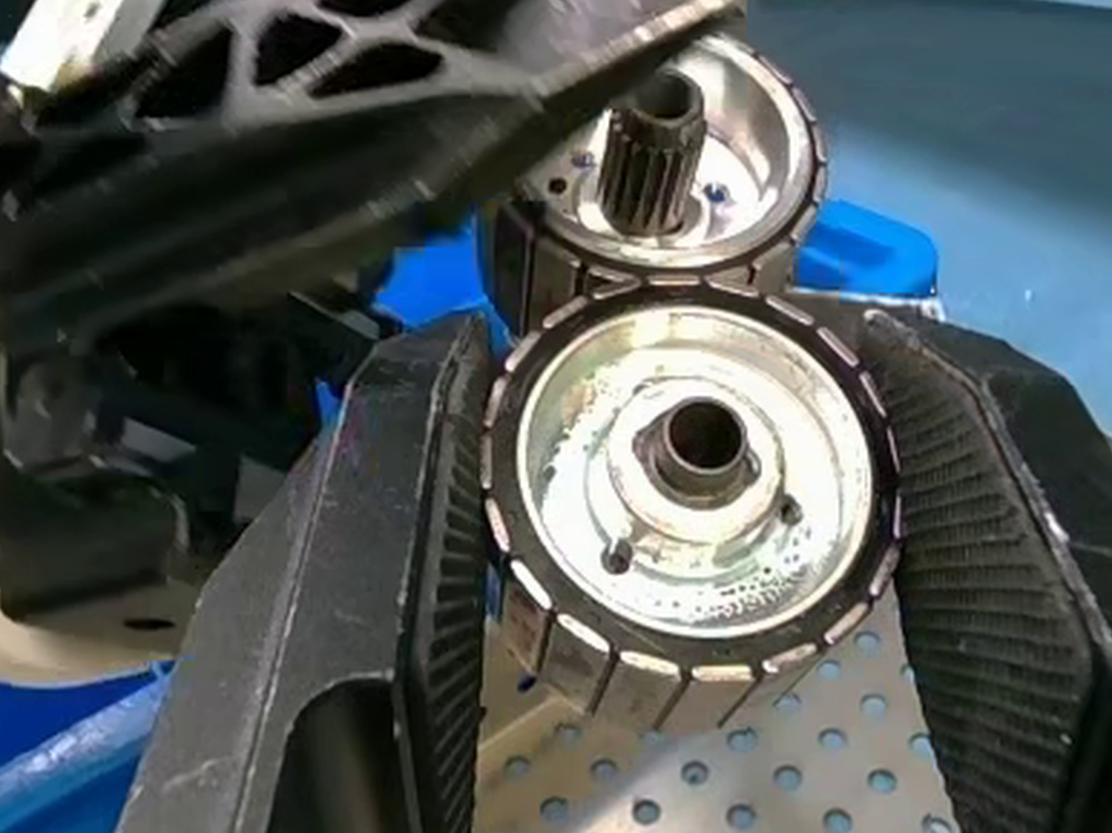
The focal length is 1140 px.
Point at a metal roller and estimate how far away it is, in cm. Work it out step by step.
Position in the image: (688, 469)
Edge pixels: (679, 282), (703, 727)
Apparent size = √((703 - 679)² + (727 - 282)²) = 446 px
Physical size ≈ 3.4 cm
Distance from the camera = focal length · physical size / apparent size = 1140 · 3.4 / 446 = 8.7 cm
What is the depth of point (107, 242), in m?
0.099
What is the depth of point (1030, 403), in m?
0.076
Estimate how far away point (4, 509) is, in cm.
12.7
